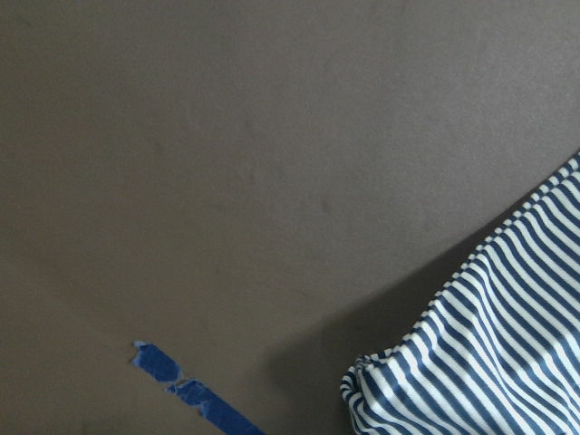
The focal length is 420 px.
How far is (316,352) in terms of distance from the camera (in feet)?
0.568

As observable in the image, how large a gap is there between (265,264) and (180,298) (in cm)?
3.5

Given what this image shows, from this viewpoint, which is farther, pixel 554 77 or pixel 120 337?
pixel 554 77

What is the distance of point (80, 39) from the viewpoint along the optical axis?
150mm

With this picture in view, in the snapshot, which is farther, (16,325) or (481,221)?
(481,221)

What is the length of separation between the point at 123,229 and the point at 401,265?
0.111 meters

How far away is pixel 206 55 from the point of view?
0.158 meters

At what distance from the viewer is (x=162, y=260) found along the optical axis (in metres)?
0.160

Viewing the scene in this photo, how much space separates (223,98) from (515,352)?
16.0cm

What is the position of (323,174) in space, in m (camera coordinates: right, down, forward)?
(0.013, -0.018, 0.168)

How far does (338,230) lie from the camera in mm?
171

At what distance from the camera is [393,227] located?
0.175 metres

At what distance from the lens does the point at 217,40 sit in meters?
0.158

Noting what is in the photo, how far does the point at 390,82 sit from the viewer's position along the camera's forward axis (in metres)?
0.170

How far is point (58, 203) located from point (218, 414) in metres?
0.102

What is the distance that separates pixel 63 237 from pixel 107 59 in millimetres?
67

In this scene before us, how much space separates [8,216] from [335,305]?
0.127 meters

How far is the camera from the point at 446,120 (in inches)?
6.89

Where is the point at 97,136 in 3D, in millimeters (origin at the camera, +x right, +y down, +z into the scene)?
(-70, -30, 154)

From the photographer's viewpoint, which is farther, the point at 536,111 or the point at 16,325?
the point at 536,111

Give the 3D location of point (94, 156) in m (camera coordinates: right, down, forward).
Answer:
(-0.071, -0.023, 0.154)
